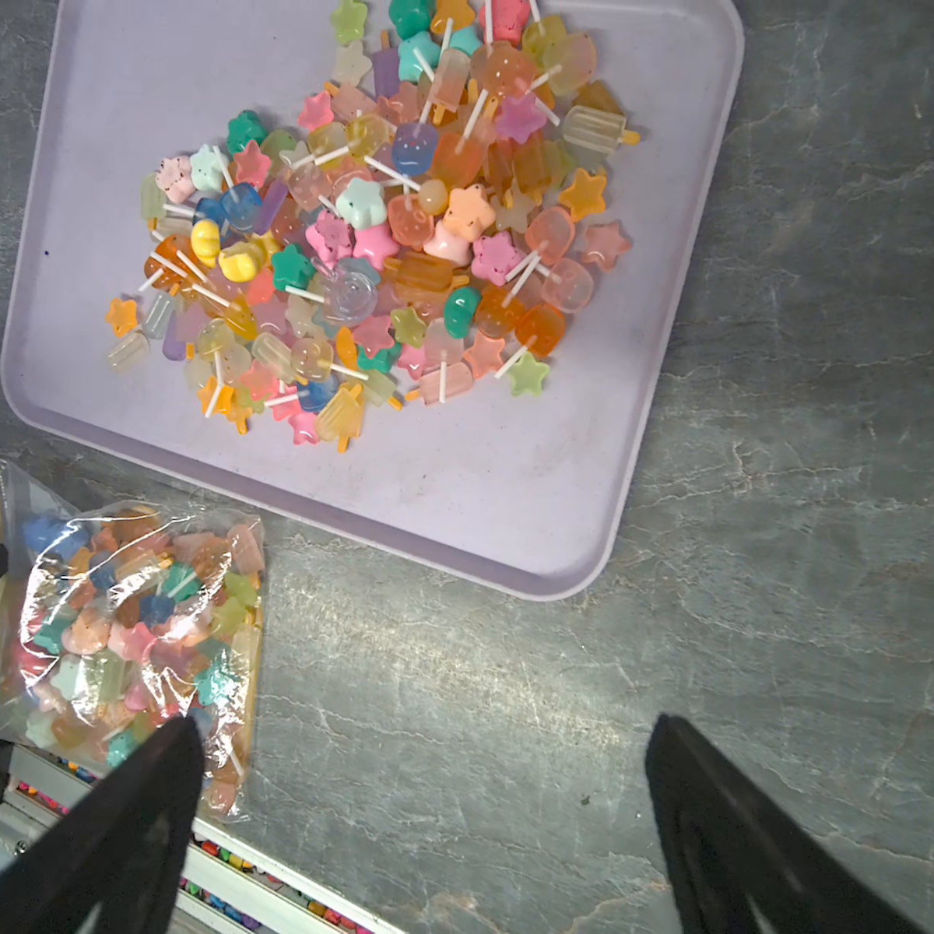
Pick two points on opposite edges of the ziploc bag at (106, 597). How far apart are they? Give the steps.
True size ≈ 16.2 cm
Edge pixels: (71, 761), (128, 501)
Apparent size = sqrt((128 - 71)^2 + (761 - 501)^2) = 266 px
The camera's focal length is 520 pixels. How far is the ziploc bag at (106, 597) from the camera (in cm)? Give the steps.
Depth = focal length * true size / apparent size = 520 * 16.2 / 266 = 31.7 cm
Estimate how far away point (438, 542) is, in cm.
27.4
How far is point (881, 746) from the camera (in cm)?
23.1
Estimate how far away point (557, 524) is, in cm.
25.9
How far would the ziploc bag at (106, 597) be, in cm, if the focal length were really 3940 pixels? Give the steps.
Depth = focal length * true size / apparent size = 3940 * 16.2 / 266 = 240.0 cm
